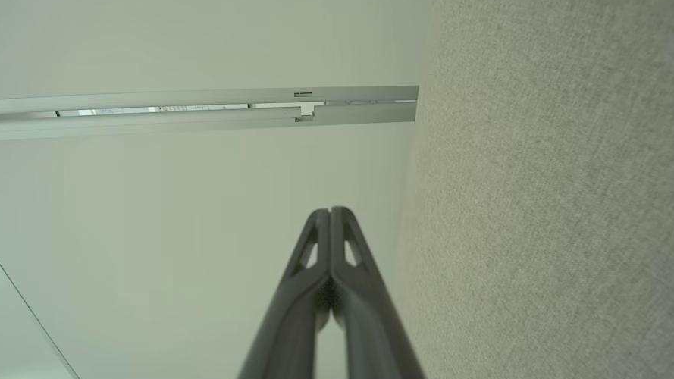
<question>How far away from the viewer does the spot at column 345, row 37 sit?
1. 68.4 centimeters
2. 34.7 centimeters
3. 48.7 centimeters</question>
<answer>3</answer>
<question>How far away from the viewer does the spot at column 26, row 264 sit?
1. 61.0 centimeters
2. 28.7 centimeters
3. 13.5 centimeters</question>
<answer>1</answer>
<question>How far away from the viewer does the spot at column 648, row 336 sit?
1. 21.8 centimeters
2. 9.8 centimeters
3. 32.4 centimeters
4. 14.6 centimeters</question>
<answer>4</answer>
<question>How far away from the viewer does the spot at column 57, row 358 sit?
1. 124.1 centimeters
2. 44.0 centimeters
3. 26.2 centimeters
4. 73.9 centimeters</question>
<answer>4</answer>
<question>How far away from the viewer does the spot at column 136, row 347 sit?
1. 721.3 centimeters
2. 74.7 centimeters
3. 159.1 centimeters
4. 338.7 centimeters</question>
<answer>2</answer>
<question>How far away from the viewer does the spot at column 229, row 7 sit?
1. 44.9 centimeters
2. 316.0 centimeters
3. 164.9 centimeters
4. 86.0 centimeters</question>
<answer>1</answer>
